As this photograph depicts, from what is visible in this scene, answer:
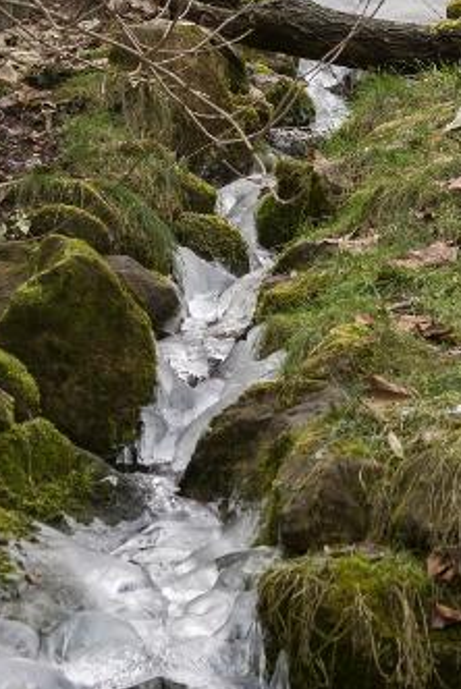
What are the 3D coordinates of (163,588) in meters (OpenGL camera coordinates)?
(-0.26, -0.95, -7.89)

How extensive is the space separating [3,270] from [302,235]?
1939 mm

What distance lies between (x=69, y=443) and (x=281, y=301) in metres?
1.62

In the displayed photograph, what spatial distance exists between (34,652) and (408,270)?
2962mm

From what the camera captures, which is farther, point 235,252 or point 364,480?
point 235,252

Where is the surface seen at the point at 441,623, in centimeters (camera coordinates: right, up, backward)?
(72, -96, -696)

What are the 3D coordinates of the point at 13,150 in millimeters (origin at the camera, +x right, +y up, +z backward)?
(-1196, 1070, -11137)

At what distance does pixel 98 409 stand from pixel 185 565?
1.23 metres

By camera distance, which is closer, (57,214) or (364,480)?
(364,480)

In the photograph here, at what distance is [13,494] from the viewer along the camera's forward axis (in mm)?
8191

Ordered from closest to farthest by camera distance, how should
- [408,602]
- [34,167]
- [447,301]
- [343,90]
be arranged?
[408,602]
[447,301]
[34,167]
[343,90]

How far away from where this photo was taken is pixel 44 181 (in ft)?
34.4

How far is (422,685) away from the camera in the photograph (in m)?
6.82

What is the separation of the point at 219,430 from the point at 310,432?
78cm

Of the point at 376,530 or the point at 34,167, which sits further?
the point at 34,167

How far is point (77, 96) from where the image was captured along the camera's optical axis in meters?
11.8

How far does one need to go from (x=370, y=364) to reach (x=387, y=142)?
3.33 meters

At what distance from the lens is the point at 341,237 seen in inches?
408

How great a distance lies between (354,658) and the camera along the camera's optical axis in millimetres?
6899

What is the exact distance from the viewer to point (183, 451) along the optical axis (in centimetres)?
909

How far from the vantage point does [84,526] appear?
27.3ft

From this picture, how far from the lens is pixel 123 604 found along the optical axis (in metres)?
7.74

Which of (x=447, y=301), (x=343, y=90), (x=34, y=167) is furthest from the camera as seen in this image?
(x=343, y=90)
